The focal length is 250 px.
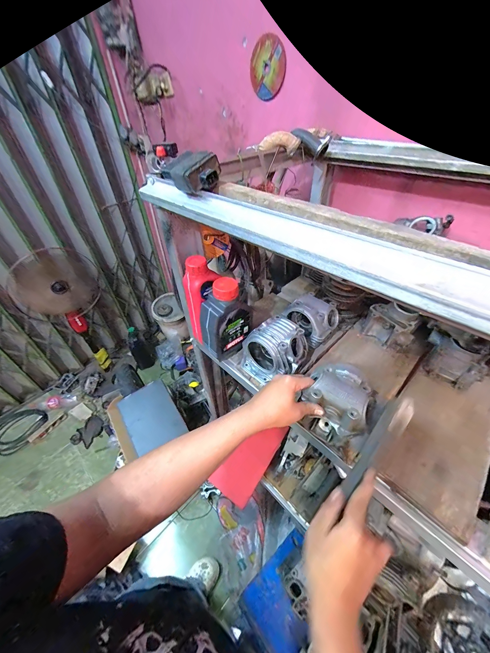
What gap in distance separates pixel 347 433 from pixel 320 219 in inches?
13.82

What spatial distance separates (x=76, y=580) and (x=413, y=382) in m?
0.659

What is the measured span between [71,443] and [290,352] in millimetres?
1680

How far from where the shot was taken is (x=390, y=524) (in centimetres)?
65.3

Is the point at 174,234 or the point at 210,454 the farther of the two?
the point at 174,234

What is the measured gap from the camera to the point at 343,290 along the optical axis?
2.190ft

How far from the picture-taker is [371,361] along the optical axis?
1.964 feet

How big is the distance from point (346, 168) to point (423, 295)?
2.355 feet

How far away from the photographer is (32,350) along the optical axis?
1626 mm

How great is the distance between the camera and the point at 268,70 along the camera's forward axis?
75.6cm

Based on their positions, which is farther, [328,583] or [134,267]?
[134,267]

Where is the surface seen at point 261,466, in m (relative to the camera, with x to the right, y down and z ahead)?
(0.064, 0.530, 0.940)

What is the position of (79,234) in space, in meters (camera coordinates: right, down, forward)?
(-0.935, -0.516, 1.406)

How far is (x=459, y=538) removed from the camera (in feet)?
1.161

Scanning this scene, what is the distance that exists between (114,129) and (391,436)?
184.7 centimetres

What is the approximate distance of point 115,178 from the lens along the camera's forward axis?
4.662 feet

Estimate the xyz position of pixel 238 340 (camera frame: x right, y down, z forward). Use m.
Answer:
(-0.014, 0.034, 0.608)

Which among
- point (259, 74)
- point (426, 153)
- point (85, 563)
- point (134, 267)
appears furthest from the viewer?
point (134, 267)

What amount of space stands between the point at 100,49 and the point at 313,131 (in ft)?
3.700

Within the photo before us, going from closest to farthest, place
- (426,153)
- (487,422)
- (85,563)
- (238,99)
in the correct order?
(85,563), (487,422), (426,153), (238,99)

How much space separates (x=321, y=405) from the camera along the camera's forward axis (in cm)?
44.1

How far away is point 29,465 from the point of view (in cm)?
147.7

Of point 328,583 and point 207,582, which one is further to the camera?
point 207,582
